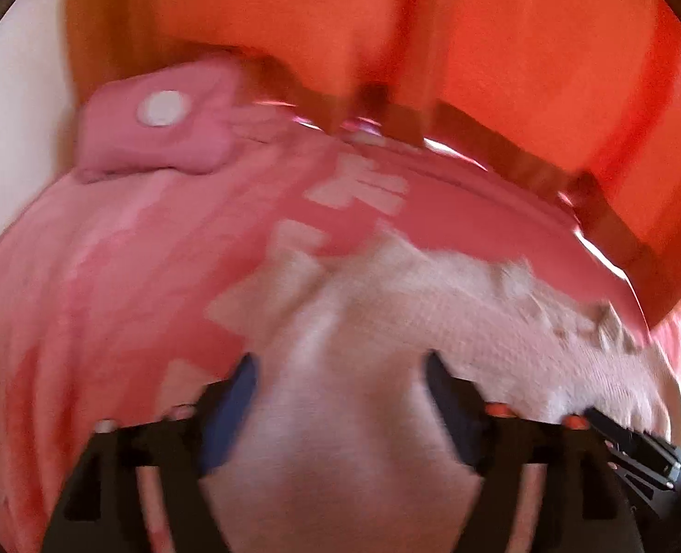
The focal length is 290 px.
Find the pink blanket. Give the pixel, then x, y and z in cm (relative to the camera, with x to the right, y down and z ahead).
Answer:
[108, 279], at (-17.8, 0.1, 16.6)

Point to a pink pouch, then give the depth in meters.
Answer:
(159,122), 0.221 meters

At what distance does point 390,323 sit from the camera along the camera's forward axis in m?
0.162

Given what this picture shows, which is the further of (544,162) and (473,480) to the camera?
(544,162)

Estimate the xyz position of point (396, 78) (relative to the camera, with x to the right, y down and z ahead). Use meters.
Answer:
(0.063, -0.222, 0.261)

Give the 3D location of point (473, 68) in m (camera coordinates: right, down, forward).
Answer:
(0.145, -0.227, 0.225)

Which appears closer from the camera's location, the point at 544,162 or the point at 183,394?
the point at 183,394

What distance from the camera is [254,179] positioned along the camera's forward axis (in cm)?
25.4

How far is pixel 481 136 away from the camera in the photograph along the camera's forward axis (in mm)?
291

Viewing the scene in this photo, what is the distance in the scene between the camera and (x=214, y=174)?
0.836 feet

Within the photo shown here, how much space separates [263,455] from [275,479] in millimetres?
12

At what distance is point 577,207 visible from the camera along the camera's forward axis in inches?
12.02

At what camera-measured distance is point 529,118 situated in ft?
0.787

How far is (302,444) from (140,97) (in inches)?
13.73

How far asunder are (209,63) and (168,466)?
0.349m

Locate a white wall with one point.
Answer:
(11, 117)

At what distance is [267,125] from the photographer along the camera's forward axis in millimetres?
297

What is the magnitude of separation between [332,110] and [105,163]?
0.271m

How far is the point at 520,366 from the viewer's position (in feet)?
0.513
